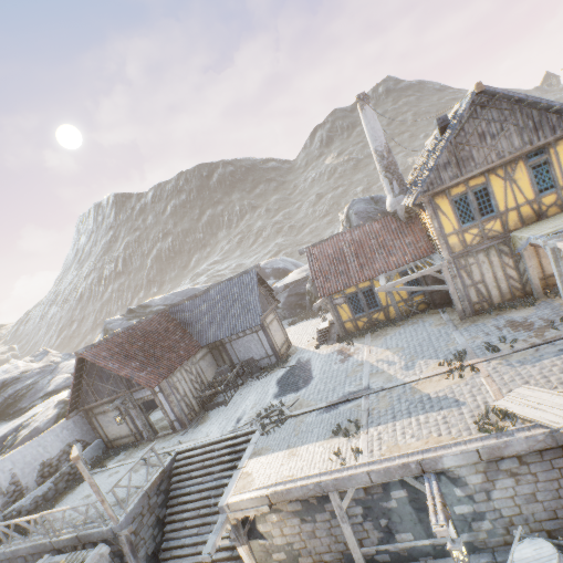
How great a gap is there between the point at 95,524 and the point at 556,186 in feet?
72.2

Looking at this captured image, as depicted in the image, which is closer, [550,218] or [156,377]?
[550,218]

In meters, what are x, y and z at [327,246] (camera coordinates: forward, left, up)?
(21.75, -2.84, 2.07)

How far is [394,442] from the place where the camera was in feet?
32.7

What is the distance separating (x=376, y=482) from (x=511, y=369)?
5685 mm

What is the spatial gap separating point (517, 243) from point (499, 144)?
4.01 meters

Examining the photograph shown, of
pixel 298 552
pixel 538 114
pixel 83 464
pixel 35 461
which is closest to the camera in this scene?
pixel 298 552

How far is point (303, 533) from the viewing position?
10.2m

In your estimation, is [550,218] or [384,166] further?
[384,166]

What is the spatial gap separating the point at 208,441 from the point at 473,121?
17.4m

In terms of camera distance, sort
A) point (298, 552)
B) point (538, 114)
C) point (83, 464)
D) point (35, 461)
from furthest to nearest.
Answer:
point (35, 461)
point (538, 114)
point (83, 464)
point (298, 552)

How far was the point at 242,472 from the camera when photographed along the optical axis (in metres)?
12.0

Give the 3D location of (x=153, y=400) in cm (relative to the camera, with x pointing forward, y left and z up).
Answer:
(2432, 895, -842)

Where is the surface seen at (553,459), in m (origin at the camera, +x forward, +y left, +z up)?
(8.12, -6.62, -4.34)

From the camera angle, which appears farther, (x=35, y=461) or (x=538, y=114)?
(x=35, y=461)

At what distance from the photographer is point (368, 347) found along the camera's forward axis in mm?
17905

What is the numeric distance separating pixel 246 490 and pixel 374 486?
13.5 feet

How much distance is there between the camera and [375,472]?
920 cm

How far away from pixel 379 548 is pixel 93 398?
16.0 m

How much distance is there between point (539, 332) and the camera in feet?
40.4

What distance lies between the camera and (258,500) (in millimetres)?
10347

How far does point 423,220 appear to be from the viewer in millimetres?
18211

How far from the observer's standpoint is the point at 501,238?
15090 mm
